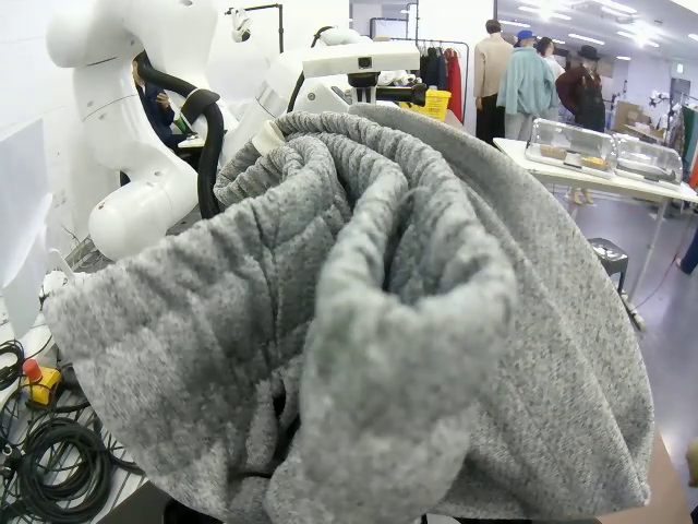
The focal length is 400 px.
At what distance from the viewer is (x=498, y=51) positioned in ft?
10.702

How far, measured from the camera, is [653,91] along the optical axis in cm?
403.1

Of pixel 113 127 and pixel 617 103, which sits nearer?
pixel 113 127

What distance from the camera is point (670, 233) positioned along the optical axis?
2.949 meters

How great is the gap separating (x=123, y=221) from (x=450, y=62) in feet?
12.305

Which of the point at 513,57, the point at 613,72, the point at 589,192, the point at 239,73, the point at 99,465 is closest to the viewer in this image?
the point at 99,465

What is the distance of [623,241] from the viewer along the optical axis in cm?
278.5

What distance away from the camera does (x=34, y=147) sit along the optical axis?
2.494 ft

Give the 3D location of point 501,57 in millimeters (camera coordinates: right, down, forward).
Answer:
(1478, -2098, 3260)

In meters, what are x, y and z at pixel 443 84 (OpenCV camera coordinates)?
(0.917, -1.838, 3.494)

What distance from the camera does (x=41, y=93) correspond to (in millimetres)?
1993

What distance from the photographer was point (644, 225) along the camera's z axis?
10.144ft

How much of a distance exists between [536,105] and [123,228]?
3.622m

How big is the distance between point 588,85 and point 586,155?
1974 mm

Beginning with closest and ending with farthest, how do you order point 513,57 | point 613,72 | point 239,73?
point 239,73 < point 513,57 < point 613,72

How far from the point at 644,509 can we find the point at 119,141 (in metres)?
0.970

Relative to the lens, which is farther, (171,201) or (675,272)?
(675,272)

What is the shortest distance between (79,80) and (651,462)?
3.432ft

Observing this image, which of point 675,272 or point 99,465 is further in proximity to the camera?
point 675,272

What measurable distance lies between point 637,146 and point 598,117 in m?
1.872

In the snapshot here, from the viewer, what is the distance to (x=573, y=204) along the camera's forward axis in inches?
134.09

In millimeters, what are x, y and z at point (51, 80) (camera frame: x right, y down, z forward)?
(-2203, -1421, 2060)

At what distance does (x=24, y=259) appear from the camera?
606mm
